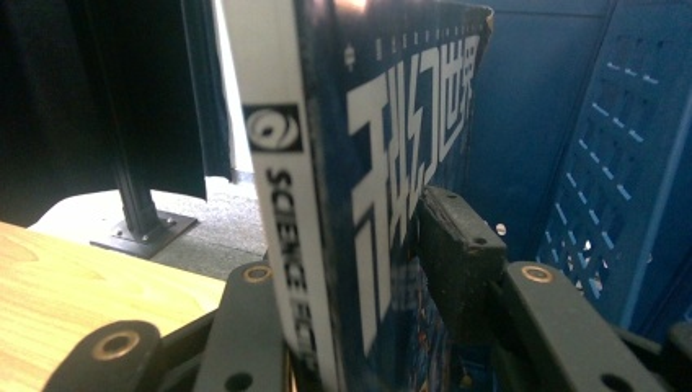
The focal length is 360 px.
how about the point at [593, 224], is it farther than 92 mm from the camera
yes
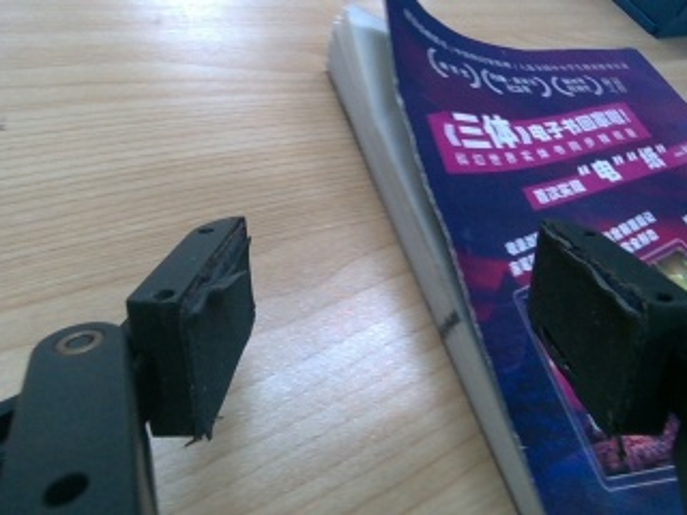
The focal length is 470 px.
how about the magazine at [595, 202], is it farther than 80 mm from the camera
yes
